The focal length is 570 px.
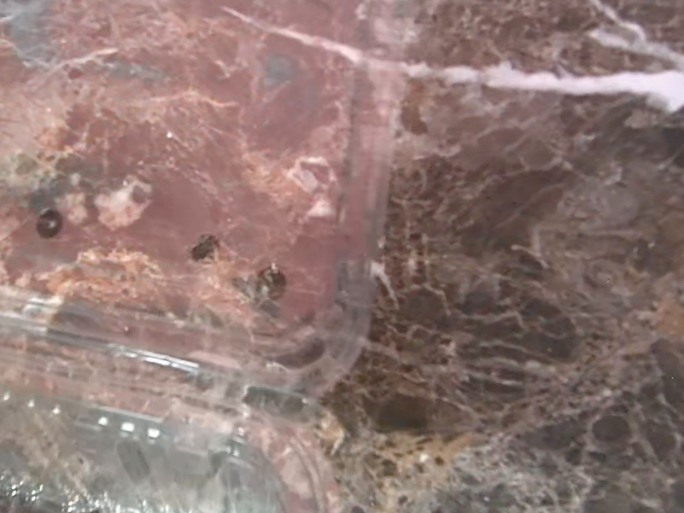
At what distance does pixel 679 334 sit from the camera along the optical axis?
0.497 feet

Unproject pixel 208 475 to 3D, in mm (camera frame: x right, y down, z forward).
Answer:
(-36, 53, 151)

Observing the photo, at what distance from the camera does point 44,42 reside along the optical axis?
163mm

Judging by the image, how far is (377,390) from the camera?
0.498ft

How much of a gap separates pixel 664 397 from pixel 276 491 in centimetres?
9.5

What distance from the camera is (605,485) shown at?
5.86 inches

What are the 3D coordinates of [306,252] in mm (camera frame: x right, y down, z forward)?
(-11, -1, 155)

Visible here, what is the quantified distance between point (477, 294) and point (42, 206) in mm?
124

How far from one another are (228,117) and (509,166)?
77mm

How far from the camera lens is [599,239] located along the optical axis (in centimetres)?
15.4

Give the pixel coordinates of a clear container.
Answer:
[67, 88]

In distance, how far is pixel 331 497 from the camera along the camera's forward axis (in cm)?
15.0

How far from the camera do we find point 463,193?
156 millimetres

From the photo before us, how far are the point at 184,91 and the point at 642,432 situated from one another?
0.142 metres

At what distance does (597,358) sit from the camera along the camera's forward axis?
0.151m
